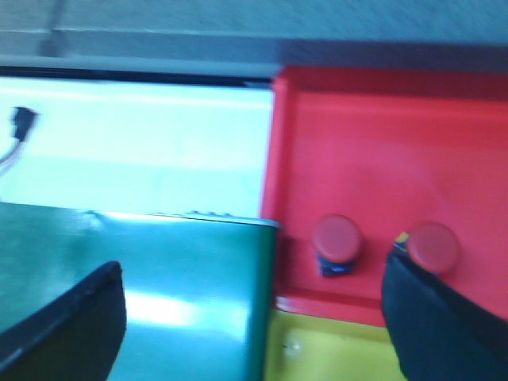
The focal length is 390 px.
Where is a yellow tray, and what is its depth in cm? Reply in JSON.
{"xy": [311, 348], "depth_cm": 34.4}
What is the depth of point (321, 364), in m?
0.339
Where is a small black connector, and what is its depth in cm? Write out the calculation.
Location: (24, 118)
Edges: (15, 137), (28, 108)
Size in the image = √((28 - 15)² + (137 - 108)²) = 32 px
Real size ≈ 3.8 cm
Distance from the camera = focal length × real size / size in the image = 390 × 3.8 / 32 = 46.3 cm
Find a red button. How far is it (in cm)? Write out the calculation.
Location: (337, 237)
Edges: (338, 215), (338, 263)
Size in the image = 263 - 215 = 48 px
Real size ≈ 3.6 cm
Distance from the camera = focal length × real size / size in the image = 390 × 3.6 / 48 = 29.2 cm
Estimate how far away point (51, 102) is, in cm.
47.3
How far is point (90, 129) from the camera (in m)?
0.453
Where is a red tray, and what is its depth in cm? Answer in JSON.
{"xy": [390, 150], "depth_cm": 39.9}
